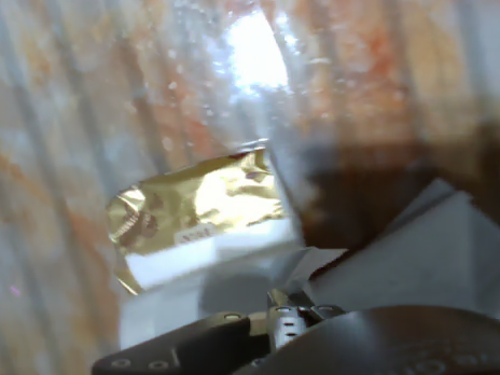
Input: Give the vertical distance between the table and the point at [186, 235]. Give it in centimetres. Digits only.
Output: 6.1
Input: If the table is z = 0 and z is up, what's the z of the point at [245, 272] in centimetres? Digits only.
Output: 7.3
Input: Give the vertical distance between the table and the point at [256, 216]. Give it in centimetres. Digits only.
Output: 5.9
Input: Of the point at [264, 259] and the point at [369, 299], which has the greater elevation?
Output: point at [264, 259]
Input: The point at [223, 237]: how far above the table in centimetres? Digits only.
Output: 6.4
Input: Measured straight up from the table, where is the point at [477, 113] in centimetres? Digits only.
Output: 0.0
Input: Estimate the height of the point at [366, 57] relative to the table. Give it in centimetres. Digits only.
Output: 0.0
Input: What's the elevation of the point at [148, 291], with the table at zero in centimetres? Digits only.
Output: 7.0
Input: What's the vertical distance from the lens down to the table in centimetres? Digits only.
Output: 35.8
